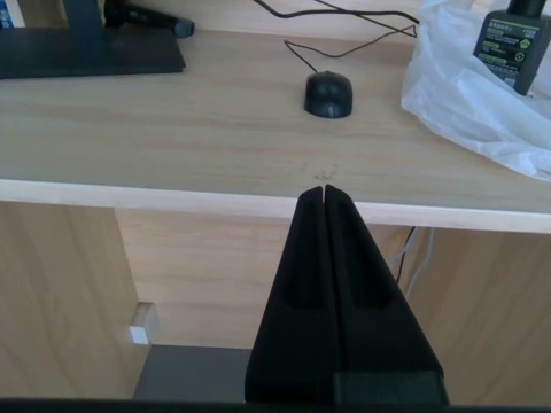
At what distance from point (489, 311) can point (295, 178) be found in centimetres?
49.4

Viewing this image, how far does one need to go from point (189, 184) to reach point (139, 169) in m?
0.048

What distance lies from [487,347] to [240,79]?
0.580 metres

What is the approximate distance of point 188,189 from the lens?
0.938 feet

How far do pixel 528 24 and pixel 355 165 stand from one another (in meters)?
0.252

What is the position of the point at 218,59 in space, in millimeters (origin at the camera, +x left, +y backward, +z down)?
(85, -552, -216)

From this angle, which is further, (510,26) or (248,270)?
(248,270)

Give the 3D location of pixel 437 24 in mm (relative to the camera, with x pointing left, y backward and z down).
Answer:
(-195, -443, -220)

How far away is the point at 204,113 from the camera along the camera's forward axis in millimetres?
402

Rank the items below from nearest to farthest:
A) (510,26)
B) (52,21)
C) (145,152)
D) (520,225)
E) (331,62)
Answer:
(520,225), (145,152), (510,26), (331,62), (52,21)

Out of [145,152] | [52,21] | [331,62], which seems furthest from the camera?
[52,21]

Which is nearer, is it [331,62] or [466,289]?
[331,62]

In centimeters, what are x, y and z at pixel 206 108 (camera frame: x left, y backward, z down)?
(7.7, -41.3, -10.7)

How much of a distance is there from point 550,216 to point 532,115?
91mm

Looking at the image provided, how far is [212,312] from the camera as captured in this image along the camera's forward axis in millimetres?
1117

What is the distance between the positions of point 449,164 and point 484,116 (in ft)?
0.184

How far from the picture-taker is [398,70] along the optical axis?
0.545 m

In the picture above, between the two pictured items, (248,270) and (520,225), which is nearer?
(520,225)

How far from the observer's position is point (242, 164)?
320 millimetres

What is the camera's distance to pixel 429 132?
38.4 centimetres

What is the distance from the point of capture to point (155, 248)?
0.978 metres

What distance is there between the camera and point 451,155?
13.59 inches

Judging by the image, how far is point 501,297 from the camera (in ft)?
1.884
